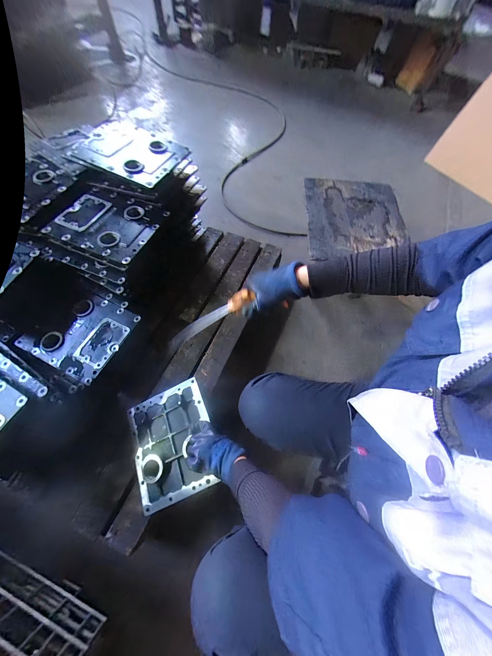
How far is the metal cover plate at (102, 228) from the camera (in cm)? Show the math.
Edges: (39, 233), (166, 216)
Physical span ≈ 35.5 cm
Apparent span = √((166 - 39)² + (233 - 216)²) = 128 px
Focal length ≈ 230 px
Distance from the camera = focal length · physical span / apparent span = 230 · 35.5 / 128 = 63.8 cm
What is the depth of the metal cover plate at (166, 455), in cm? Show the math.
Edges: (164, 391), (182, 500)
Physical span ≈ 27.7 cm
Apparent span = √((182 - 164)² + (500 - 391)²) = 110 px
Distance from the camera = focal length · physical span / apparent span = 230 · 27.7 / 110 = 57.9 cm
